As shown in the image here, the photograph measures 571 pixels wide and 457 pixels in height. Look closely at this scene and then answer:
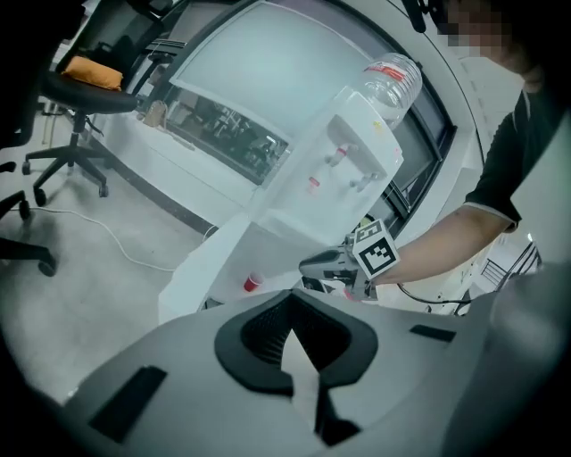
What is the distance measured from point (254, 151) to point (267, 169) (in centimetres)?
16.5

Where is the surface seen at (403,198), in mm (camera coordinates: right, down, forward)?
(1137, -270, 1063)

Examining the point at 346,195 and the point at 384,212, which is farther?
the point at 384,212

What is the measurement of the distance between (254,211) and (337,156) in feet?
0.806

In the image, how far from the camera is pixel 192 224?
27.61 inches

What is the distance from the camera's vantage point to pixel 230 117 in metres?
0.805

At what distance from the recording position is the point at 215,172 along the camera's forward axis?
2.141 feet

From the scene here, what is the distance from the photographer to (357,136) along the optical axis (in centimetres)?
28.9

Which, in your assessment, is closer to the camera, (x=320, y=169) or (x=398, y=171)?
(x=320, y=169)

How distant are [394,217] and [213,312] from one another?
1728mm

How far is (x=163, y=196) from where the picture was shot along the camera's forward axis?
627 mm

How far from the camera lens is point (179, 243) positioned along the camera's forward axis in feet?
1.962

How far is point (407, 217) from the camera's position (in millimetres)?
1139

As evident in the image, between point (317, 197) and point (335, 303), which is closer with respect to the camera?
point (335, 303)

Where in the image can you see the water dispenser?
(358, 152)

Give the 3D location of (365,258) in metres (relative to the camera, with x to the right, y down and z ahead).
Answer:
(0.129, 0.053, 0.201)

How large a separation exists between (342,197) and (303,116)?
2.835 ft

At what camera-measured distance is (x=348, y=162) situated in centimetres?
33.6
